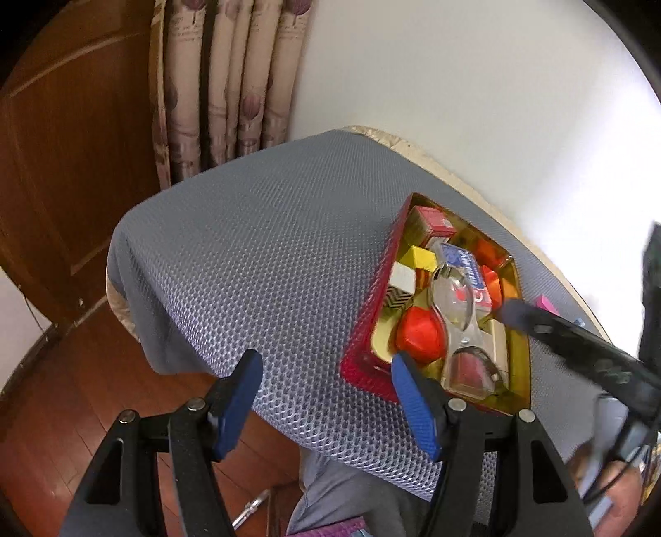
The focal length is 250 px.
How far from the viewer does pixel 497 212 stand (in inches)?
19.19

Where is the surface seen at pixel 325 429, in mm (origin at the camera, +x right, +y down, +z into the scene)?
(-1, 115, 176)

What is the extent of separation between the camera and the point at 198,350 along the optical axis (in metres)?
0.204

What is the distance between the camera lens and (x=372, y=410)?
0.194 meters

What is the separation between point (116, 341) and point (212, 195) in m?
0.826

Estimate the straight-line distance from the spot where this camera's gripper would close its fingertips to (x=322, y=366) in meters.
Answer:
0.085

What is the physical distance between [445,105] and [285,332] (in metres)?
0.604

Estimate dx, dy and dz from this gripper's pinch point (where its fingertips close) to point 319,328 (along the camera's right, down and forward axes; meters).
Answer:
(-0.006, 0.007, 0.098)

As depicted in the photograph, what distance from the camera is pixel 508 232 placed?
1.482 feet

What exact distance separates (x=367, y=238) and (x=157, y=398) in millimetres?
823

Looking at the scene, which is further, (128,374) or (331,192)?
(128,374)

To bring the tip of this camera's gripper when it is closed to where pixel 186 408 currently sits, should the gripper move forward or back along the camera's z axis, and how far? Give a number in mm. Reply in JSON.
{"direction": "back", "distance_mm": 64}

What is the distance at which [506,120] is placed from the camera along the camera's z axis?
1.224ft

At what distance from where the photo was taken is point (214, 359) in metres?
0.199

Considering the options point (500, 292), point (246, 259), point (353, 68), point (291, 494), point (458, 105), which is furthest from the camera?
point (291, 494)

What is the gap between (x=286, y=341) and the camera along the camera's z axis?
213 millimetres

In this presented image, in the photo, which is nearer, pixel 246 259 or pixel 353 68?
pixel 246 259

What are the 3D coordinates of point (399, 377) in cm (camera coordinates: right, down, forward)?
(3.1, 4.0, 9.9)

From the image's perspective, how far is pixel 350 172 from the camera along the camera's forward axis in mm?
406

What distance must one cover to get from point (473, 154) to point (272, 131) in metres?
0.594

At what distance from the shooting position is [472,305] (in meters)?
0.238

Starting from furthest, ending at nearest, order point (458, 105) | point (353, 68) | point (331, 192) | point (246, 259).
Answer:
point (353, 68) > point (458, 105) > point (331, 192) > point (246, 259)

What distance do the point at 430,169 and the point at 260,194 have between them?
410 millimetres

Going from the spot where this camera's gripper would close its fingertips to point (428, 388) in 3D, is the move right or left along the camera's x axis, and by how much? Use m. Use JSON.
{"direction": "right", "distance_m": 0.037}

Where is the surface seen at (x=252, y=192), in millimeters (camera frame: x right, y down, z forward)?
(-101, -123, 318)

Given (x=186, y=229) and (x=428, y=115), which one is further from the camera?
(x=428, y=115)

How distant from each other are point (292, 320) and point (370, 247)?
14.0 cm
